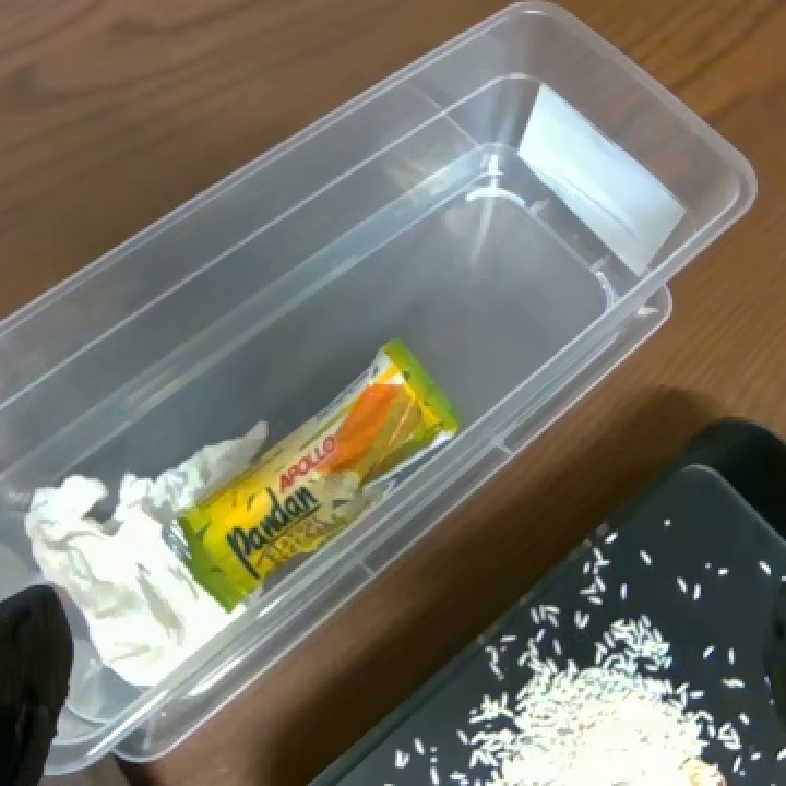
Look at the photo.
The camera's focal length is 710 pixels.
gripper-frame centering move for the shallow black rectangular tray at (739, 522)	15.2 centimeters right, then 11.8 centimeters down
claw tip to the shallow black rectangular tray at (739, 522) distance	27.7 centimeters
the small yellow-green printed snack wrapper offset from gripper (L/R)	4.5 centimeters left
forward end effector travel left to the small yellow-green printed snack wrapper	18.6 centimeters
